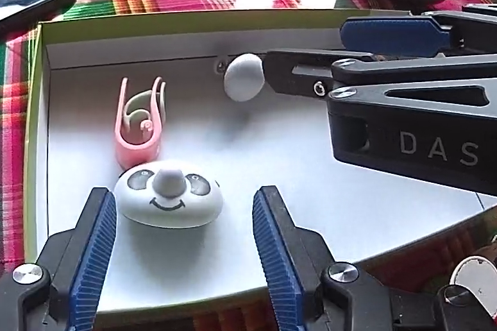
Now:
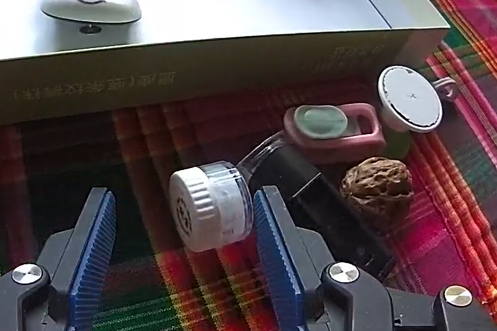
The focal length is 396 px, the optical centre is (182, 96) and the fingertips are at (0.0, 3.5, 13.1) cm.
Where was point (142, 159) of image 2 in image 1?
out of view
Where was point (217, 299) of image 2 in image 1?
out of view
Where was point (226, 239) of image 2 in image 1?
out of view
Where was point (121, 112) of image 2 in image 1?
[202, 317]
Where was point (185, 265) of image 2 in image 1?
out of view
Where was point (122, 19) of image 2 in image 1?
[202, 222]
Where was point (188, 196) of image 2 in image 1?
out of view
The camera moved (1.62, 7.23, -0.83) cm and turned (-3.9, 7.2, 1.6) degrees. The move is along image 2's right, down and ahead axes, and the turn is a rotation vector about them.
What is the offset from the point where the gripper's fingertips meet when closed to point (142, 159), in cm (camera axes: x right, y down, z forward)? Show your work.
Match in image 1: out of view, so can't triangulate
Estimated depth ~ 14.6 cm
Right of the camera = (x - centre x) * depth / focal length = (142 - 182) * 14.6 / 396 = -1.5 cm
Down from the camera = (y - centre y) * depth / focal length = (159 - 96) * 14.6 / 396 = 2.3 cm
Offset = (right, down, depth) - fingertips = (-1.5, 2.3, 14.6) - (0.0, 3.5, 13.1) = (-1.5, -1.2, 1.5) cm
Between the fingers? no
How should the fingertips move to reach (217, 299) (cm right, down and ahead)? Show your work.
Match in image 1: out of view, so can't triangulate
Estimated depth ~ 11.8 cm
Right of the camera ~ 1.1 cm
Down from the camera ~ 6.7 cm
Offset = (right, down, depth) - fingertips = (1.1, 6.7, 11.8) - (0.0, 3.5, 13.1) = (1.1, 3.2, -1.3) cm
Between the fingers? no
